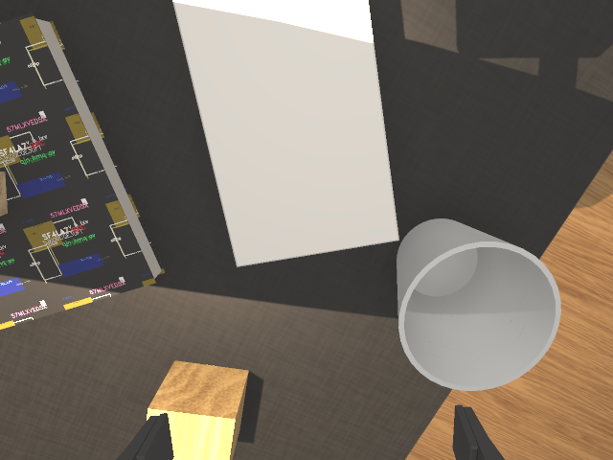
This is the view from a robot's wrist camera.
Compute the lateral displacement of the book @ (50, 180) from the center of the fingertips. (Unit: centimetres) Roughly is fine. left 17 cm
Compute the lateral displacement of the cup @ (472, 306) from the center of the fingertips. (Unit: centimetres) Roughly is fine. right 10 cm
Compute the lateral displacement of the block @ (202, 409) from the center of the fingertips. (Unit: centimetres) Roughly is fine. left 9 cm
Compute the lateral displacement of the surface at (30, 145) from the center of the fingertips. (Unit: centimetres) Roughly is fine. left 18 cm
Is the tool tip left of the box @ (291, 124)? nope
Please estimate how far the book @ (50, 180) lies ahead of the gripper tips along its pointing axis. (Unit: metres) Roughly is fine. around 0.18 m
